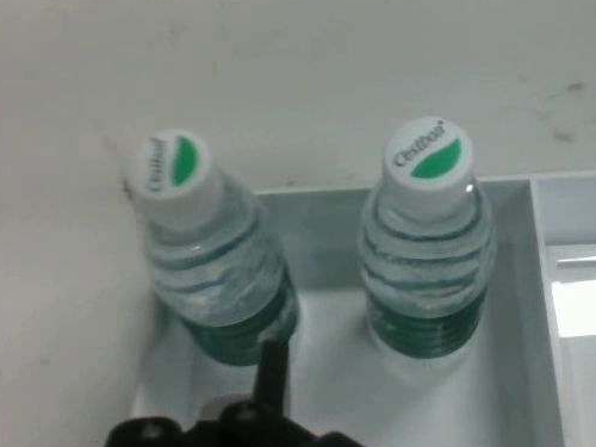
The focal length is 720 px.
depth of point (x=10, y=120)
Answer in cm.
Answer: 53.2 cm
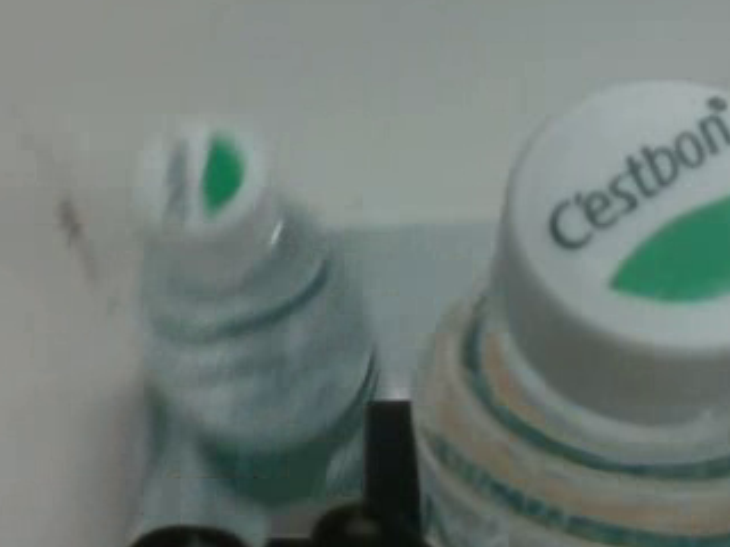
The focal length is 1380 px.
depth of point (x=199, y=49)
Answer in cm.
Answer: 55.8 cm
